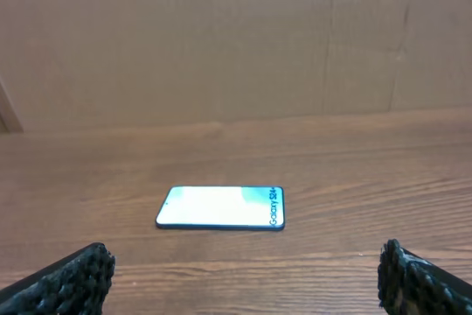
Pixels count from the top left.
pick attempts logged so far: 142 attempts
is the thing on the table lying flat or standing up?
lying flat
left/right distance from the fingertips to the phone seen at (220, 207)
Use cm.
3.6 cm to the left.
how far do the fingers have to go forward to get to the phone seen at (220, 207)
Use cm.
23.0 cm.
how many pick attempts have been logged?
142 attempts have been logged so far.
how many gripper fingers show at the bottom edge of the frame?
Two gripper fingers are visible, one in each bottom corner.
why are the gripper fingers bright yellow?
They aren't yellow, the gripper fingers are black.
